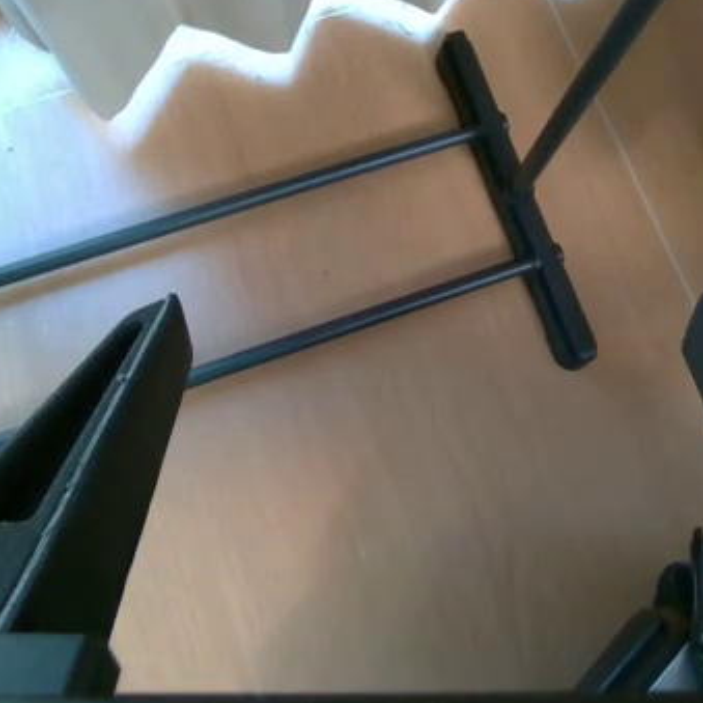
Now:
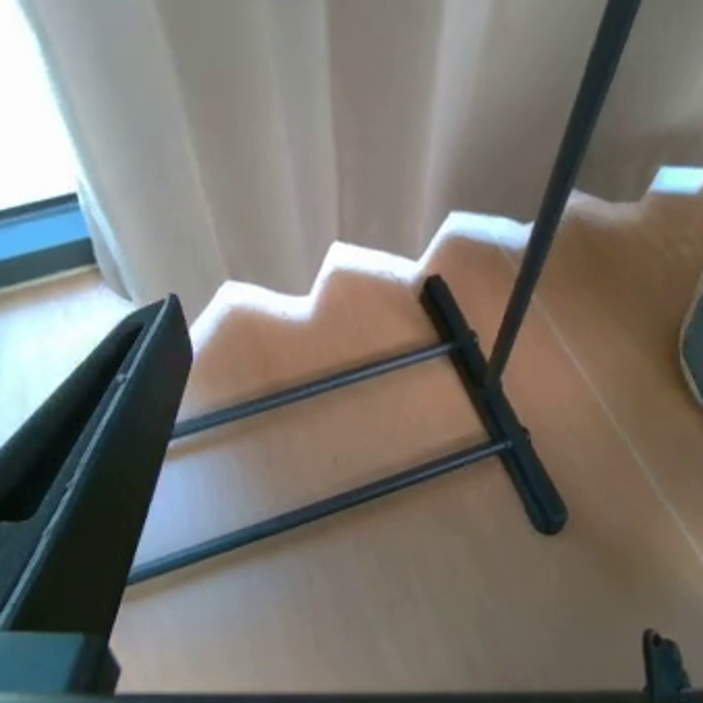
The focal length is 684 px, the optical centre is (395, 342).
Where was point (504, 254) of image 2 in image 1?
[551, 6]
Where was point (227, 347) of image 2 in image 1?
[186, 120]
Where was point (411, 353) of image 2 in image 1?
[423, 141]
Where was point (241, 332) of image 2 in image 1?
[203, 101]
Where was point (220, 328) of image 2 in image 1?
[176, 93]
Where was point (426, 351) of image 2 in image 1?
[441, 139]
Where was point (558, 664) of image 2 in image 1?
[570, 511]
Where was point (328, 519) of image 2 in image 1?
[318, 346]
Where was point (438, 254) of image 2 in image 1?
[463, 1]
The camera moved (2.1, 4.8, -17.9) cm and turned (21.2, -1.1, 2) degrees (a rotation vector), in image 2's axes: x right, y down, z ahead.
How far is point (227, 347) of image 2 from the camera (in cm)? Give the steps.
Same point in image 1: (186, 120)
Lens distortion: small
Without the rotation = (186, 120) rotated by (-21.2, 1.1, -2) degrees = (207, 388)
Shift in y = 388 − 347 = 41 px
Pixels from centre = 388 − 342 = 46 px
Depth = (focal length × move down − pixels from centre × move ahead) / shift = (684 × 4.8 − 46 × (-17.9)) / 41 = (3283.2 − (-823.4)) / 41 = 4106.6 / 41 = 100.2 cm
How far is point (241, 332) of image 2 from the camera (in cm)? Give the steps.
Same point in image 1: (203, 101)
Lens distortion: small
Without the rotation = (203, 101) rotated by (-21.2, 1.1, -2) degrees = (224, 370)
Shift in y = 370 − 332 = 38 px
Pixels from centre = 370 − 342 = 28 px
Depth = (focal length × move down − pixels from centre × move ahead) / shift = (684 × 4.8 − 28 × (-17.9)) / 38 = (3283.2 − (-501.2)) / 38 = 3784.4 / 38 = 99.6 cm
